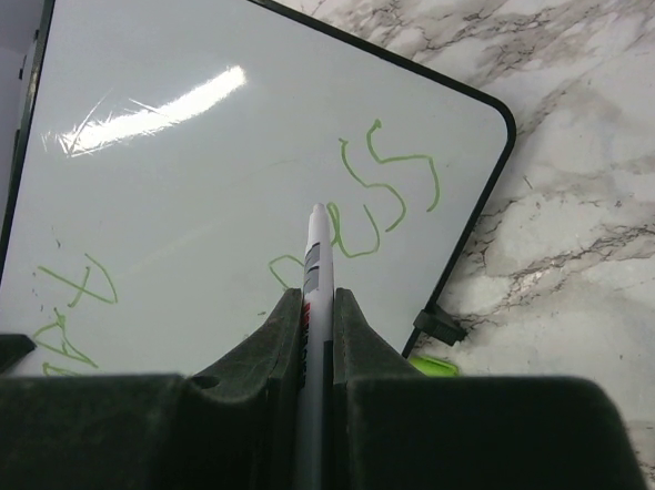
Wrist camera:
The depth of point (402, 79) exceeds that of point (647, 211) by 4 centimeters.
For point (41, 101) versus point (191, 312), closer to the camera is point (41, 101).
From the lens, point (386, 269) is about 31 centimeters away.
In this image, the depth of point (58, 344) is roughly 33 centimeters.
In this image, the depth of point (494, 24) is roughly 32 centimeters.
